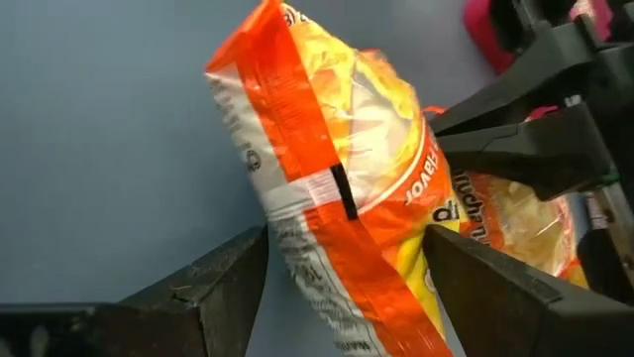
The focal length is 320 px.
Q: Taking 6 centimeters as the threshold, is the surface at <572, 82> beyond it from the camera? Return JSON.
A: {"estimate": true}
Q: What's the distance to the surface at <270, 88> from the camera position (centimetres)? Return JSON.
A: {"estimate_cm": 8.4}
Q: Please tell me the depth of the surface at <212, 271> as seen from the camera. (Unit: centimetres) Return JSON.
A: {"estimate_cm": 7.1}
